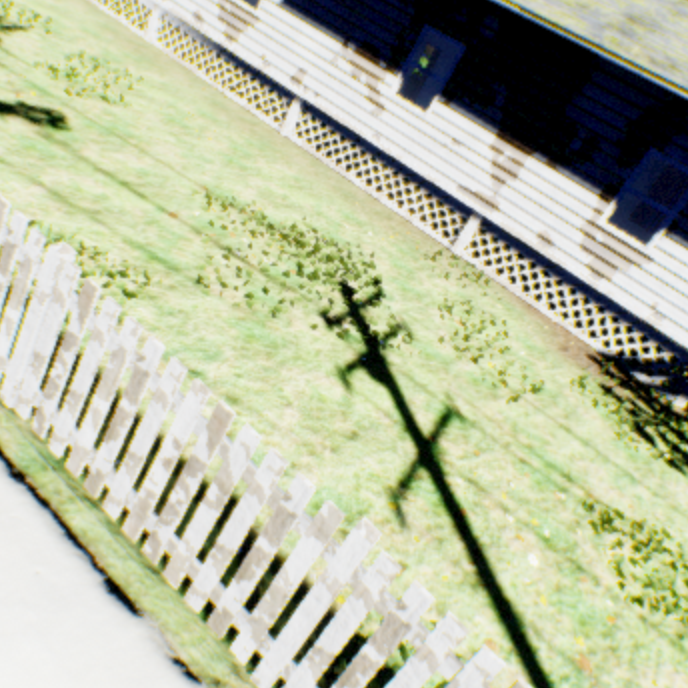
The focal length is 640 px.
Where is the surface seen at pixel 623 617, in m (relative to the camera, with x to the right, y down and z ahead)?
(2.48, 2.41, 5.97)

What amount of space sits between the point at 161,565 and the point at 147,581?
0.85ft

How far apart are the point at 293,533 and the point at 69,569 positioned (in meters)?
1.65

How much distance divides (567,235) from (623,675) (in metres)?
8.46

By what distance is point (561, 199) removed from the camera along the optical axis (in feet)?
39.4

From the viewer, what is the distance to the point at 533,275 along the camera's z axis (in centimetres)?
1512

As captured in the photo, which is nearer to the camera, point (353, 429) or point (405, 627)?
point (405, 627)

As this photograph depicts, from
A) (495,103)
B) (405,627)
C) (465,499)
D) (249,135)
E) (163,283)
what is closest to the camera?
(405,627)

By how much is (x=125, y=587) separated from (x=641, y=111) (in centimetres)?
1120

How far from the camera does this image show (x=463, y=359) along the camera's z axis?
8997 millimetres

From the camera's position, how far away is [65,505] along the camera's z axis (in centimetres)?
395

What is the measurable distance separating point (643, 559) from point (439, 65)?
51.1ft

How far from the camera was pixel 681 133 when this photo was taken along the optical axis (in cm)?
1083

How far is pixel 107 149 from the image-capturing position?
29.6 ft

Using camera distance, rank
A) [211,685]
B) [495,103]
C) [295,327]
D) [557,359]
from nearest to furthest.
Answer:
[211,685]
[295,327]
[557,359]
[495,103]

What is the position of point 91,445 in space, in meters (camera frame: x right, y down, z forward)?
(-1.60, 0.62, 4.07)

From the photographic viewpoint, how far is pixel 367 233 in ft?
38.2

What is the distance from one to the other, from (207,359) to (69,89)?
23.0ft

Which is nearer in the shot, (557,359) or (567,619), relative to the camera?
(567,619)

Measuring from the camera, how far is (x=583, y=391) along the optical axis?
10.2 m

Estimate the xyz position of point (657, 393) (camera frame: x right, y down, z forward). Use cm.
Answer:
(575, 87, 1200)

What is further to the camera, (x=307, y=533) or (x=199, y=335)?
(x=199, y=335)

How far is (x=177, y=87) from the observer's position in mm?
13828
